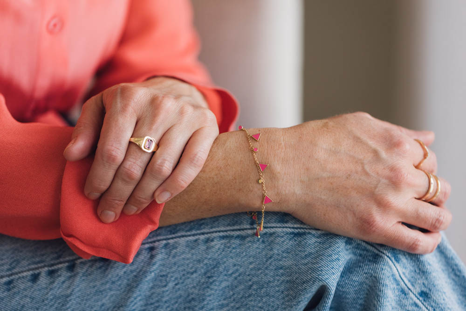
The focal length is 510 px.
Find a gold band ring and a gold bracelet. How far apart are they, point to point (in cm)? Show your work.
Gold band ring: at (429, 186), depth ≈ 33.0 cm
Gold bracelet: at (259, 180), depth ≈ 31.5 cm
Gap in the image plane ≈ 11.2 cm
Depth gap = 33.0 − 31.5 = 1.5 cm
Total distance = √(gap in the image plane² + depth gap²) = √(11.2² + 1.5²) = 11.3 cm
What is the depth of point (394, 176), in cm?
32.0
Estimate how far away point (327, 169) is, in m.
0.320
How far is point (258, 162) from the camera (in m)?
0.318
